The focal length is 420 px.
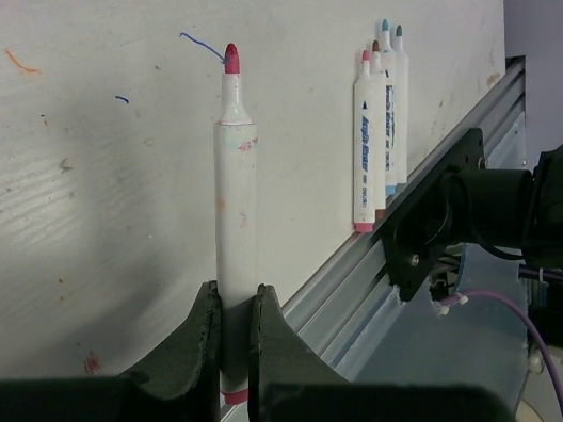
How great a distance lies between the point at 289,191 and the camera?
22.0cm

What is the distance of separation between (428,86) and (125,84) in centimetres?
26.5

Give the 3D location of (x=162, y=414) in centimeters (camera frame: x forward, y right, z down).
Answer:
(4.7, -1.4, 2.4)

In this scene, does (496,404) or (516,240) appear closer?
(496,404)

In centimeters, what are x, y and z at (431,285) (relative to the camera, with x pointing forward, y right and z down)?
(37.0, 13.3, 6.6)

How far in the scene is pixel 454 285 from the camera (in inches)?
16.11

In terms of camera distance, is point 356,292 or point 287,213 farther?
point 356,292

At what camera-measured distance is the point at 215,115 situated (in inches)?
7.05

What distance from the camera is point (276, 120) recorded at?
0.682 ft

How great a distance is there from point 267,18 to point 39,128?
0.383 feet

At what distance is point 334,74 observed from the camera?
24.1 centimetres

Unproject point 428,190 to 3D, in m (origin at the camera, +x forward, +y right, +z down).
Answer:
(0.328, 0.114, -0.016)

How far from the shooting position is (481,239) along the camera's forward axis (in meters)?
0.325

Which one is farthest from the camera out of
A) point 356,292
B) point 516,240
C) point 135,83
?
point 516,240

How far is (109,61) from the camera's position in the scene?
0.465 ft

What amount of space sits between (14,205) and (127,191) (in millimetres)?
37

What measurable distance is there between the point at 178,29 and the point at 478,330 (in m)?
0.484

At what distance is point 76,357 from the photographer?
0.461 ft

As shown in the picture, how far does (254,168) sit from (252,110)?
8.5 cm

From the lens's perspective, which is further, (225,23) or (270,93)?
(270,93)

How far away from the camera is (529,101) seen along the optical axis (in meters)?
0.556

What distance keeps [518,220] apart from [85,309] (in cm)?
28.8

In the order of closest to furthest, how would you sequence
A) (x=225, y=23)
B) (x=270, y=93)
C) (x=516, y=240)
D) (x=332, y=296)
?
(x=225, y=23) → (x=270, y=93) → (x=332, y=296) → (x=516, y=240)
